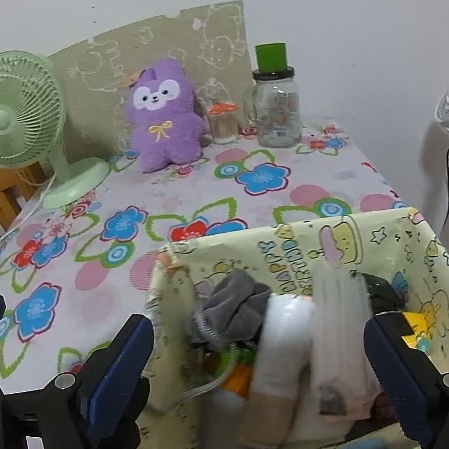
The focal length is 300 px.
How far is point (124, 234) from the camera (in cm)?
39.2
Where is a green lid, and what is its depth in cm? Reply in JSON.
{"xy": [272, 56], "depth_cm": 42.5}
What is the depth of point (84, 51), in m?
0.466
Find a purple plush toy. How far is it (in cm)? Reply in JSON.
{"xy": [166, 124], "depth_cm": 48.7}
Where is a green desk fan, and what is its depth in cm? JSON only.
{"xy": [25, 85], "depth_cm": 31.4}
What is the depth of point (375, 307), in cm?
20.2
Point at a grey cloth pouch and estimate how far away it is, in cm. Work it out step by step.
Position in the image: (234, 309)
Edges: (214, 342), (255, 281)
Span in pixels = √((255 - 214)² + (342 - 281)²) = 73 px
Physical span ≈ 4.8 cm
Depth = focal length · physical span / span in pixels = 300 · 4.8 / 73 = 19.7 cm
